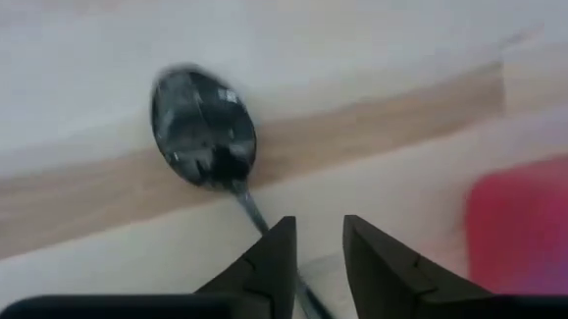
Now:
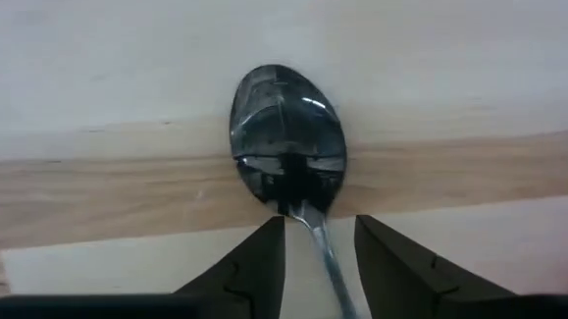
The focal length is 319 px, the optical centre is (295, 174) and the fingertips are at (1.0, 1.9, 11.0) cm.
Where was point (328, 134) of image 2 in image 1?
[240, 122]
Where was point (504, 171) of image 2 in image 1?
[391, 123]
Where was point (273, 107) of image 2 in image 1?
[192, 107]
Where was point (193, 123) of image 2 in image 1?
[119, 124]
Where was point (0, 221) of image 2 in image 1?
out of view
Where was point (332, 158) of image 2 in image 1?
[245, 139]
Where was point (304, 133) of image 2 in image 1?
[222, 124]
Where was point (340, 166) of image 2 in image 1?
[252, 144]
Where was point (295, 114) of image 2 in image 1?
[212, 109]
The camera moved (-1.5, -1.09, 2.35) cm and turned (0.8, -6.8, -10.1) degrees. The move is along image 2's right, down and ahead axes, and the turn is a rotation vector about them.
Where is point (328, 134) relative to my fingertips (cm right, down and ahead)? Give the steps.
In image 1: (240, 122)
Lens distortion: small
With the camera's turn undone = (240, 122) rotated by (-0.8, 6.8, 10.1) degrees = (288, 122)
Shift in x = 288 - 328 = -40 px
Pixels from centre = 288 - 295 = -7 px
Depth = (focal length * move right - pixels from centre * move ahead) / shift = (319 * (-1.5) - (-7) * 2.35) / (-40) = (-478.5 - (-16.45)) / (-40) = -462.05 / (-40) = 11.6 cm
Right of the camera = (x - centre x) * depth / focal length = (328 - 295) * 11.6 / 319 = 1.2 cm
Down from the camera = (y - centre y) * depth / focal length = (134 - 174) * 11.6 / 319 = -1.5 cm
From the fingertips = (right, down, depth) - fingertips = (1.2, -1.5, 11.6) - (1.0, 1.9, 11.0) = (0.2, -3.4, 0.6) cm
If I closed now, would that point be between the fingertips? no
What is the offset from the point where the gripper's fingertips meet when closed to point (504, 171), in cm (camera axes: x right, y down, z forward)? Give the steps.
In image 1: (391, 123)
Lens distortion: small
With the camera's turn undone = (391, 123) rotated by (-0.8, 6.8, 10.1) degrees = (441, 147)
Shift in x = 441 - 504 = -63 px
Pixels from centre = 441 - 295 = 146 px
Depth = (focal length * move right - pixels from centre * move ahead) / shift = (319 * (-1.5) - 146 * 2.35) / (-63) = (-478.5 - 343.1) / (-63) = -821.6 / (-63) = 13.0 cm
Right of the camera = (x - centre x) * depth / focal length = (504 - 295) * 13.0 / 319 = 8.5 cm
Down from the camera = (y - centre y) * depth / focal length = (171 - 174) * 13.0 / 319 = -0.1 cm
From the fingertips = (right, down, depth) - fingertips = (8.5, -0.1, 13.0) - (1.0, 1.9, 11.0) = (7.5, -2.0, 2.0) cm
If I closed now, would that point be between the fingertips? no
